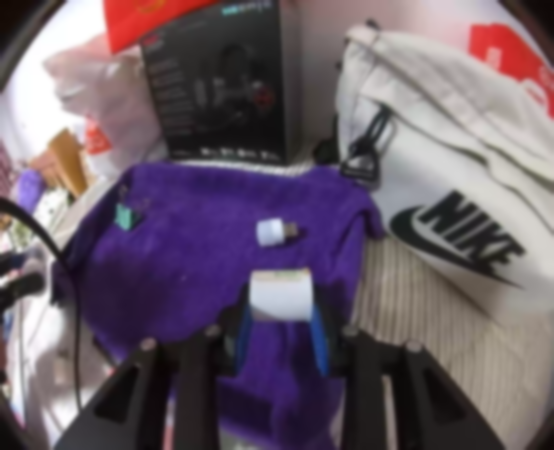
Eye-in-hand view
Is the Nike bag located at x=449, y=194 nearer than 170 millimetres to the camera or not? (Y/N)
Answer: Y.
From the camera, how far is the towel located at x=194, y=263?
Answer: 186 millimetres.
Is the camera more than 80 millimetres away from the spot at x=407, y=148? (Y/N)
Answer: Y.
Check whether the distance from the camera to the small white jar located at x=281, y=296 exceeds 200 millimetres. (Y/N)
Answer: N.
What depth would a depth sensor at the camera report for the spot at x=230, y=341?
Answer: 69 millimetres.
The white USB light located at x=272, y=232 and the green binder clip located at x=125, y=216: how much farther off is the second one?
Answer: 35 millimetres.
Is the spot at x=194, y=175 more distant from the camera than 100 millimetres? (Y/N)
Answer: Y.
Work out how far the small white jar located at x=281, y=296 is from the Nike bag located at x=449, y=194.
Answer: 132 millimetres.
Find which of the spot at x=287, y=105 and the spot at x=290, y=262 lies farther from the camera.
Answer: The spot at x=287, y=105.
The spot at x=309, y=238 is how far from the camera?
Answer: 193 millimetres.
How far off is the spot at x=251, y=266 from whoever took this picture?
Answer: 181 millimetres.
